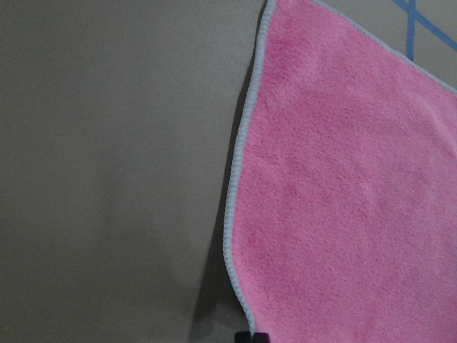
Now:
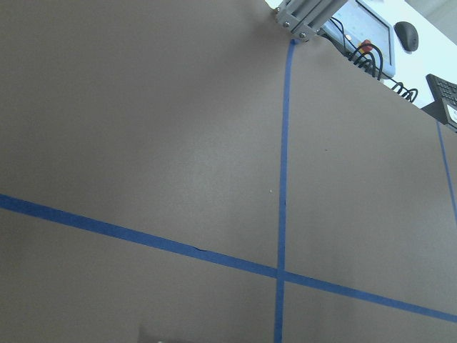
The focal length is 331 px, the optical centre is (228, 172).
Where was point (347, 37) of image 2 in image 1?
out of view
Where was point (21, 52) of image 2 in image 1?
out of view
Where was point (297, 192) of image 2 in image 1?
out of view
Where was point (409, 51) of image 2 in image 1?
out of view
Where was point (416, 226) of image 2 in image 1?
out of view
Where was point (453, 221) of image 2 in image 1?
out of view
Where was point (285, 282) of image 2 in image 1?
[415, 21]
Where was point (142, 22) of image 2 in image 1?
out of view
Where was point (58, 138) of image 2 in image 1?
out of view
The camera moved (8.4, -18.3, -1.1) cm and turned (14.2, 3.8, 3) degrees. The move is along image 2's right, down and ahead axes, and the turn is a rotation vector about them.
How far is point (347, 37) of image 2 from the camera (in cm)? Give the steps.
Match in image 1: out of view, so can't triangulate
Estimated depth: about 78.2 cm
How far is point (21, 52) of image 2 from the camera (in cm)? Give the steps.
Match in image 1: out of view, so can't triangulate
Estimated depth: about 29.1 cm
